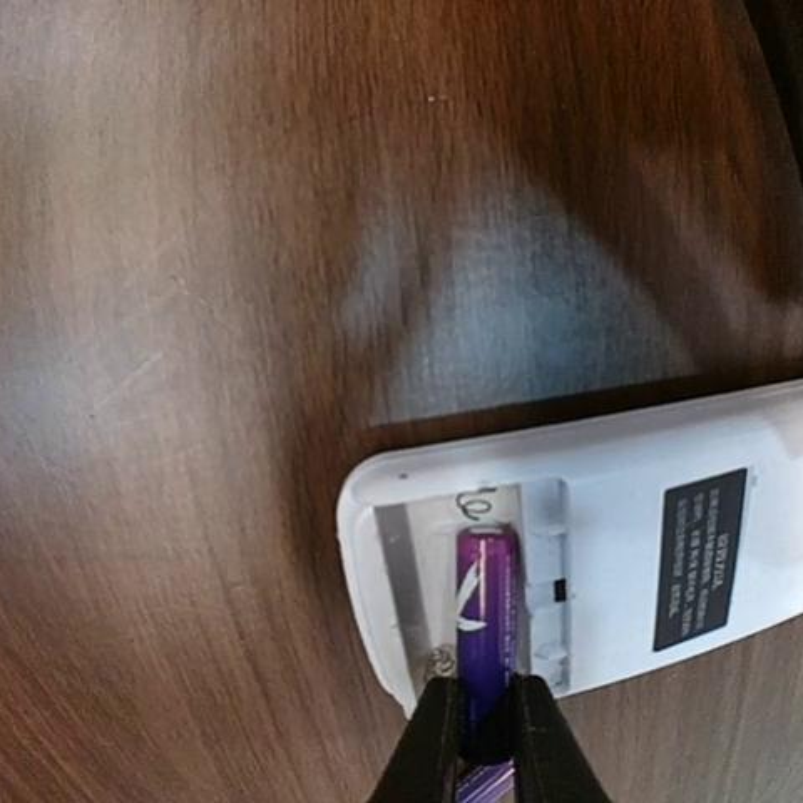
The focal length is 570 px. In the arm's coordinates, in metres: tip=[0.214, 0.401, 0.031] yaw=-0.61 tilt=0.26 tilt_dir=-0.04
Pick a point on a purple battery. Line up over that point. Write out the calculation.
Purple battery: pixel (489, 576)
Spot straight below the gripper: (485, 702)
Error right in the picture ≈ 0.000 m
Error up in the picture ≈ 0.029 m
Picture right, in the arm's axes = (cos(yaw), sin(yaw)) = (cos(-0.61), sin(-0.61)) = (0.820, -0.573)
Picture up, in the arm's axes = (-sin(yaw), cos(yaw)) = (0.573, 0.820)
Move = error right · picture right + error up · picture up = 0.000 · (0.820, -0.573) + 0.029 · (0.573, 0.820) = (0.017, 0.024) m
Goal = tip + move = (0.214, 0.401) + (0.017, 0.024) = (0.231, 0.425) m
Length of the move = √(0.017² + 0.024²) = 0.029 m
Lined up already (within 0.02 m)? 0.029 ≥ 0.02, so no
